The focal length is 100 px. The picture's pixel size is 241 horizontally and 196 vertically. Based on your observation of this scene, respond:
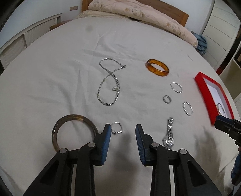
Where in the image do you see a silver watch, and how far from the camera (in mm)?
[169, 134], 147 mm

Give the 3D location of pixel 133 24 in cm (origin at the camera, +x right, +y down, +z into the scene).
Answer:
(11.5, -69.8, 70.4)

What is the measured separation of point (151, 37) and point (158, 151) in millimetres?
629

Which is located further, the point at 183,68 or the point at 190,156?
the point at 183,68

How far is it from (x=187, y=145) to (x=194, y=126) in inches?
2.11

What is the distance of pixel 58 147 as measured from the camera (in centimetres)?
10.5

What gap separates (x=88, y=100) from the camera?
164 mm

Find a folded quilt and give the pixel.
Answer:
(144, 13)

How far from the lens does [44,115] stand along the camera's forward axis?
131 millimetres

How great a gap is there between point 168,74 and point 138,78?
4.50 inches

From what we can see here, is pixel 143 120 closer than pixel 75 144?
No

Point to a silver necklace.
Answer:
(109, 82)

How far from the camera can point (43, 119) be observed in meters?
0.126

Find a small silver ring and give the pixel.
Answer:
(116, 127)

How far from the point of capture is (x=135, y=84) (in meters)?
0.206

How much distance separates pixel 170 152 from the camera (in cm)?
6.2

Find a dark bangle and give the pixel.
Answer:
(73,131)

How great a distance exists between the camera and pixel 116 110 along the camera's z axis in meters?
0.161

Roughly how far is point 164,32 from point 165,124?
1116 mm

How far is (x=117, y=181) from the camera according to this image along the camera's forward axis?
3.70 inches

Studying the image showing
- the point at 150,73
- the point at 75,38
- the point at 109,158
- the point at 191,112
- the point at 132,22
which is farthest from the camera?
the point at 132,22

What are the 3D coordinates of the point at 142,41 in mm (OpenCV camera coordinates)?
(105, -275, 396)
